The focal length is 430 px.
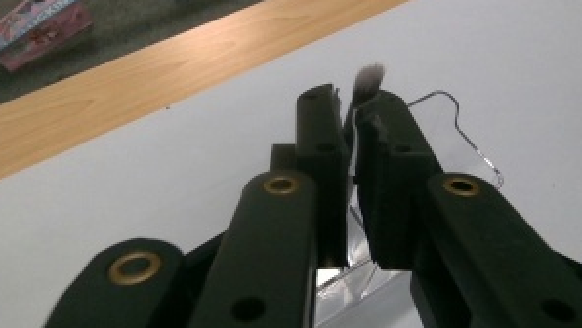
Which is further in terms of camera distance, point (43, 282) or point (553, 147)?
point (553, 147)

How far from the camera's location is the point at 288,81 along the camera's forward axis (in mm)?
376

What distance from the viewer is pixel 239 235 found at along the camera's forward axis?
6.8cm

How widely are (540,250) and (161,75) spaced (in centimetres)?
39.7

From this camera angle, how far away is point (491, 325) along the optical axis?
54 mm

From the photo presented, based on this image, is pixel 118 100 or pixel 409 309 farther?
pixel 118 100

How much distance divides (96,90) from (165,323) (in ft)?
1.282

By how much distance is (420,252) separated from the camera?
8.4cm

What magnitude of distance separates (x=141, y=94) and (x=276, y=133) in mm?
141

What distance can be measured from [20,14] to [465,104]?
132.5 cm

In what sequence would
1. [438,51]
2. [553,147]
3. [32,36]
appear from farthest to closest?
1. [32,36]
2. [438,51]
3. [553,147]

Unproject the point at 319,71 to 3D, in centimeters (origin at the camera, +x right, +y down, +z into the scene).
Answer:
(2.6, -8.4, 38.1)

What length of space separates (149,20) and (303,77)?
111.8cm

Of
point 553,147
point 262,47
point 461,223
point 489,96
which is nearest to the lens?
point 461,223

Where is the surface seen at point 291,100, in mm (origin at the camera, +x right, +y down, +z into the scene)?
(1, -54, 365)

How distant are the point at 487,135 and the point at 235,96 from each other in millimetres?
215

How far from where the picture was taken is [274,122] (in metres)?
0.354

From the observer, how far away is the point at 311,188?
80 millimetres

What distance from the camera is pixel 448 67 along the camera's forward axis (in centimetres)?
38.0

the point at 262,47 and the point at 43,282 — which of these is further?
the point at 262,47

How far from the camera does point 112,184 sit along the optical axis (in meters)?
0.328

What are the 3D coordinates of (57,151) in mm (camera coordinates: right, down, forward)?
(-196, -11, 370)

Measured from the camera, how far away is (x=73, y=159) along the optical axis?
34.0cm
